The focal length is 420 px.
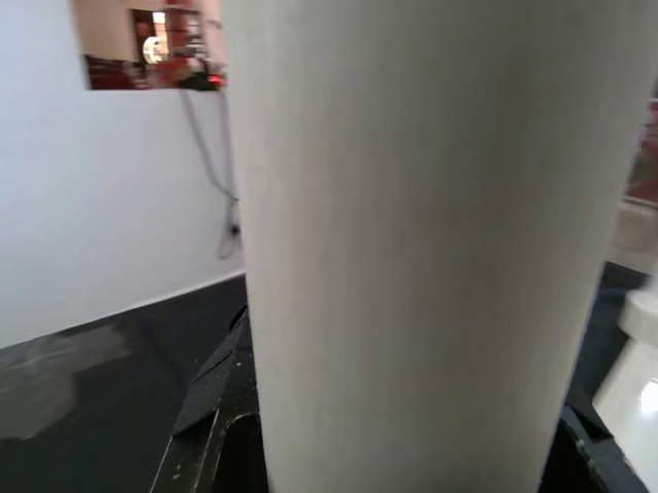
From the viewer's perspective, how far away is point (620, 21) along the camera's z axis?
0.132ft

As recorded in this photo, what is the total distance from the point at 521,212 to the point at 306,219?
24 mm

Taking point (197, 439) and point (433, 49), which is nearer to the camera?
point (433, 49)

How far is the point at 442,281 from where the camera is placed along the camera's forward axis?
0.157ft

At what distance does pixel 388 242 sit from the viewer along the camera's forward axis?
0.047m

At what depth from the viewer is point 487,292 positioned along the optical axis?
4.8cm

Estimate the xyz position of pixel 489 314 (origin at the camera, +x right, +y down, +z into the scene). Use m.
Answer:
(0.019, 0.009, 0.049)

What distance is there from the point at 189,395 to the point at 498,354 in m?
0.049

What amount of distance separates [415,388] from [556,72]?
0.128 ft

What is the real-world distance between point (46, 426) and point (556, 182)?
0.379 meters

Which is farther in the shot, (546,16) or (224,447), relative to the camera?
(224,447)

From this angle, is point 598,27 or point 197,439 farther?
point 197,439

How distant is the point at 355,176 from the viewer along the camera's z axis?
45 mm

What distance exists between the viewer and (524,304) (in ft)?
0.163

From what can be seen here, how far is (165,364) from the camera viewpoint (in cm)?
37.0

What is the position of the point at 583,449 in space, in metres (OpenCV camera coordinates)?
(0.038, 0.031, 0.061)

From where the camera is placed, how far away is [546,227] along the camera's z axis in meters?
0.047

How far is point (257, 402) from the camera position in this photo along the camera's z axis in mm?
65

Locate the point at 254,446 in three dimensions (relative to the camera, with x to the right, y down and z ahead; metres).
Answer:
(-0.011, 0.032, 0.064)
